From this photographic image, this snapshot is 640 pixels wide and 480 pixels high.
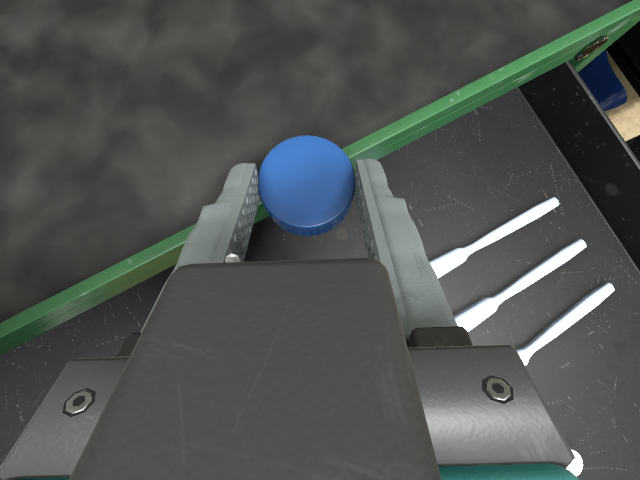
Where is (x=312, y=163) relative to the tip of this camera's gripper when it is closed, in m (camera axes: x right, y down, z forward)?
(0.003, -0.006, -0.004)

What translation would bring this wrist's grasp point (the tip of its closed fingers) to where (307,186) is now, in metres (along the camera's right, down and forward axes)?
(0.000, 0.005, -0.006)

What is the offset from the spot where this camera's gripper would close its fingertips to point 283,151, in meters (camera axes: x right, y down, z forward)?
(-0.011, -0.012, -0.002)

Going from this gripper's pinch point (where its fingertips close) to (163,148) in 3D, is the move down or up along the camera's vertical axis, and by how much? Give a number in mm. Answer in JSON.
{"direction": "up", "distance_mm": 31}

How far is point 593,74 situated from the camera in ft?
3.233

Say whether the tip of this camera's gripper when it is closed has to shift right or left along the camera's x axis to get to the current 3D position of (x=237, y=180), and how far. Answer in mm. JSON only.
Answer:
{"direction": "left", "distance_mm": 27}

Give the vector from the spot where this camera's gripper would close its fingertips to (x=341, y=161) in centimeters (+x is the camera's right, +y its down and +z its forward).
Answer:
(1.6, -0.7, -0.4)

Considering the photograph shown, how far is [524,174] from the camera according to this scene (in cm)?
34.9

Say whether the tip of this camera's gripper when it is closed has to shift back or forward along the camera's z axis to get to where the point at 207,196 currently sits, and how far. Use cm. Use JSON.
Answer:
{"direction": "forward", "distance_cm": 6.3}

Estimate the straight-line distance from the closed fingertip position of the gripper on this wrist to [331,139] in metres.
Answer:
0.081

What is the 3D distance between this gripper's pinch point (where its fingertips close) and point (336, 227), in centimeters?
17.4

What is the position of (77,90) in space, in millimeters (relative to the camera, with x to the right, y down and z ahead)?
(-161, -99, 238)

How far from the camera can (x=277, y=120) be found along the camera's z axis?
23.8 cm

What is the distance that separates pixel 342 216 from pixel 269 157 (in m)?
0.043

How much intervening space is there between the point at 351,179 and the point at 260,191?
41 mm

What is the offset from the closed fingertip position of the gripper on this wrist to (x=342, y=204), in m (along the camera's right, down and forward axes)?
(0.016, 0.013, -0.007)

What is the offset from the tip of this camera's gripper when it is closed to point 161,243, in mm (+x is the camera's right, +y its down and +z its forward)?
(-88, 31, 48)

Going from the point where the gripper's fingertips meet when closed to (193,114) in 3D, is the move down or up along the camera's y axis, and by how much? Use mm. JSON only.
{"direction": "up", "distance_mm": 54}

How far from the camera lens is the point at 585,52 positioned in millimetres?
266

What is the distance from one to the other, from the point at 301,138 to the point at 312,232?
43 millimetres
